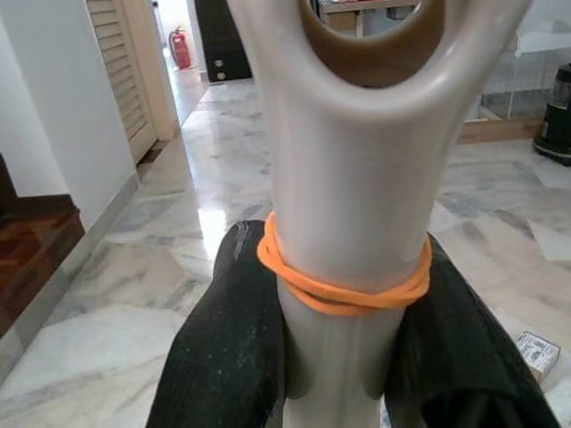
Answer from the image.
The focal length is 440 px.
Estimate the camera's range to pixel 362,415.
3.4 inches.
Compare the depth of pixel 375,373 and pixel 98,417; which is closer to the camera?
Pixel 375,373.
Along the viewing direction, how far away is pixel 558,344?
39.7 inches.
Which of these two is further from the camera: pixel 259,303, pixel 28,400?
Pixel 28,400.
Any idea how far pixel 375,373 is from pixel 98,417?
42.7 inches.
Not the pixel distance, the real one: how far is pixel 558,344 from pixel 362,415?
45.2 inches.
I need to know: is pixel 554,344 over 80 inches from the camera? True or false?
False.
